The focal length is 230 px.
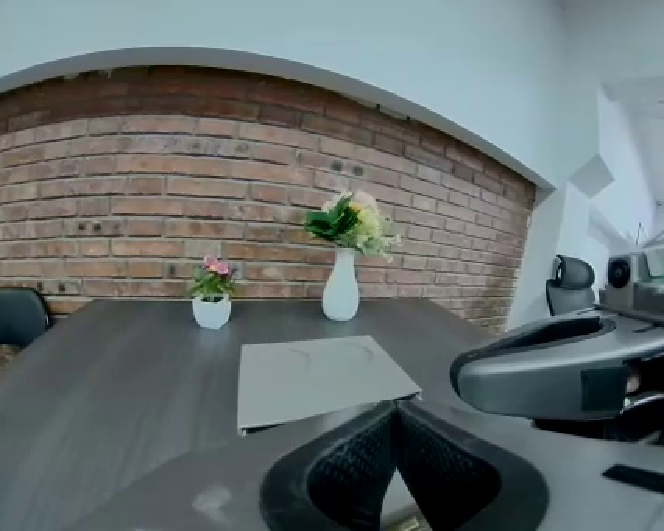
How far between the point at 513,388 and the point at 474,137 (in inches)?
37.55

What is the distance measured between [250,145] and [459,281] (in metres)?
0.969

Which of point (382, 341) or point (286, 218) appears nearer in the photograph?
point (382, 341)

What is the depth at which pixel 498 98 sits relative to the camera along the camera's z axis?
2.221ft

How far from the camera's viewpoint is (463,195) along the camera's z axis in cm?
88.4

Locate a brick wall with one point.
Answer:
[120,186]

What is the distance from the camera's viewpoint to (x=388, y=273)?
0.860 metres

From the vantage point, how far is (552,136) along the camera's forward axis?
2.575ft

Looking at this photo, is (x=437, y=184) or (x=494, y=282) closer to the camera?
(x=437, y=184)

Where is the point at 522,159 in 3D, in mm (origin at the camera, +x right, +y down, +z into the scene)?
(800, -495, 772)

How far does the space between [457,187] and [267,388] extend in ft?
3.185

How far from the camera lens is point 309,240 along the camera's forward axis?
2.497 feet

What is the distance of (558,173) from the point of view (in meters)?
0.852

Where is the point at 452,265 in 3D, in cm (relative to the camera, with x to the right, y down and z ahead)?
(52.4, -0.7, 93.6)

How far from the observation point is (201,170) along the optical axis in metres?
0.643

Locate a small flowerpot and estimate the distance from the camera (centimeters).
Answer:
[209,309], 52.6 centimeters

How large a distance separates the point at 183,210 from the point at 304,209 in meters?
0.356

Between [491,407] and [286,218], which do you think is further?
[286,218]

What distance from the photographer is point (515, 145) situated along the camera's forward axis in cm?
74.6
